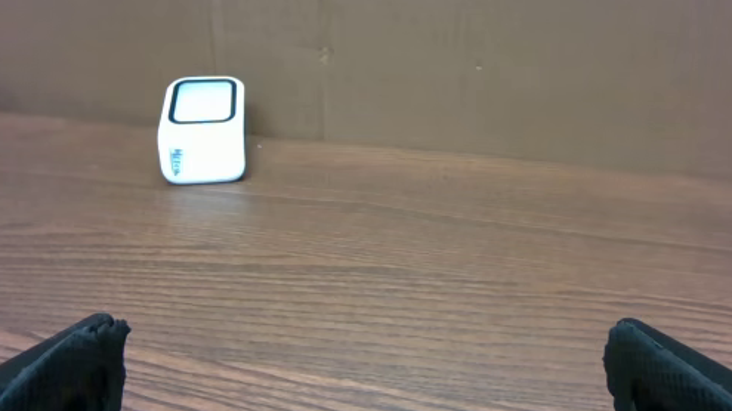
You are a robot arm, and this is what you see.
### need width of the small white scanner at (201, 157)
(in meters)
Roughly 0.088 m

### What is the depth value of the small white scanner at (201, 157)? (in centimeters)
Roughly 51.5 cm

